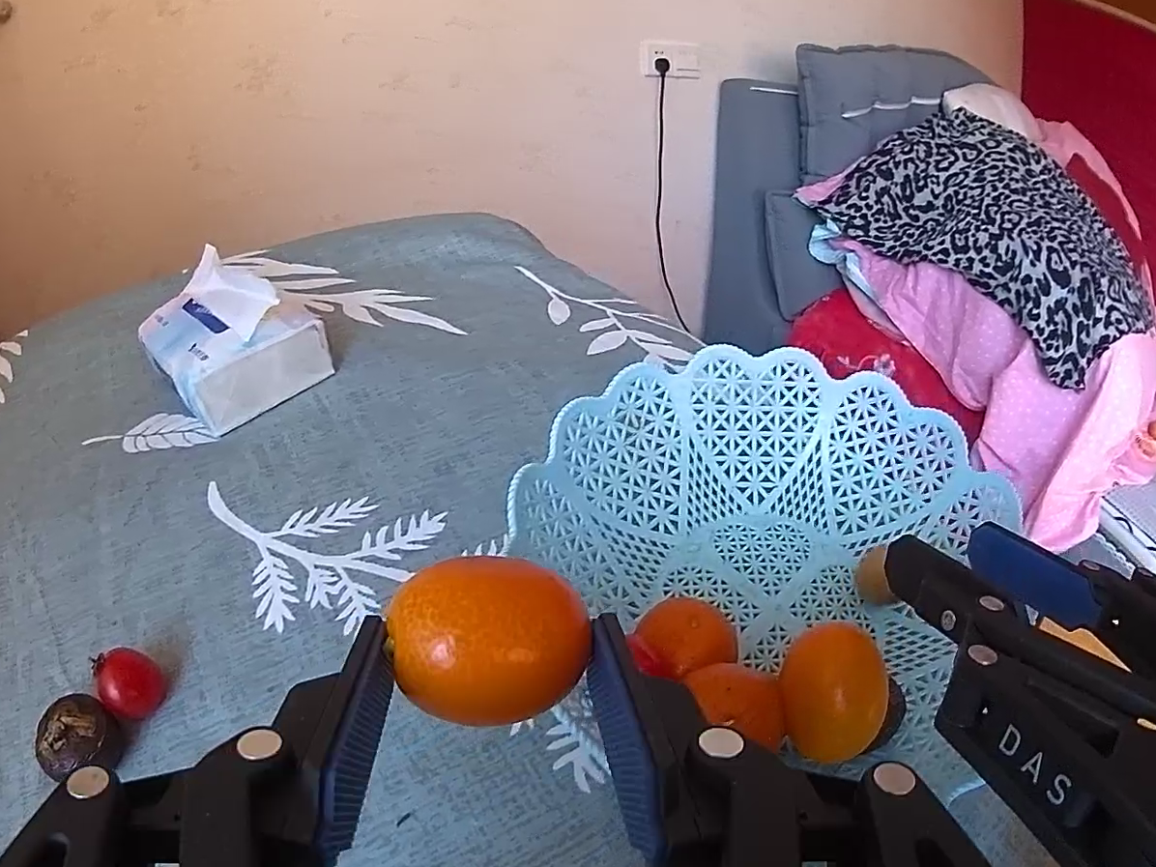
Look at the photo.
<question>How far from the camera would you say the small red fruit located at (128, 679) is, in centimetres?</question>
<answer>Roughly 19.2 cm</answer>
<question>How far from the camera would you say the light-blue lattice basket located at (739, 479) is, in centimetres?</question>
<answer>Roughly 26.5 cm</answer>
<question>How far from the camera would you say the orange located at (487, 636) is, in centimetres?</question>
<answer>Roughly 10.3 cm</answer>
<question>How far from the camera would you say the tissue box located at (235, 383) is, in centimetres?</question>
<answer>Roughly 32.3 cm</answer>
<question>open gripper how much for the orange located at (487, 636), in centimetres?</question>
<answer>Roughly 3.9 cm</answer>
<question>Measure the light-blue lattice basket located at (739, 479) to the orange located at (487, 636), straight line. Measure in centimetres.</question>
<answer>Roughly 20.2 cm</answer>
